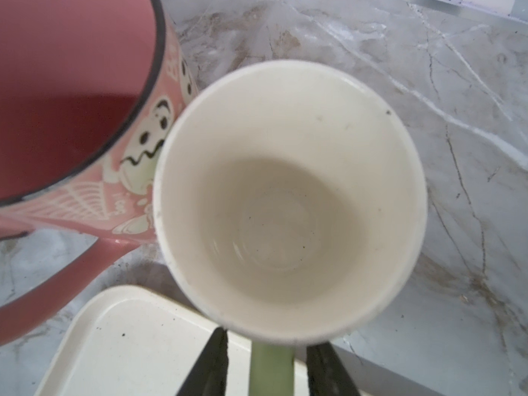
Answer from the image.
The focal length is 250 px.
From the wrist camera view, is the cream plastic tray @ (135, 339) on the gripper's left side?
[A] Yes
[B] No

A

how far the teal handle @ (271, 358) from gripper fingers
[A] 2 cm
[B] 3 cm

A

Would a 2 cm advance of the TCP along its approach vector fall short of the cream plastic tray?
[A] No
[B] Yes

B

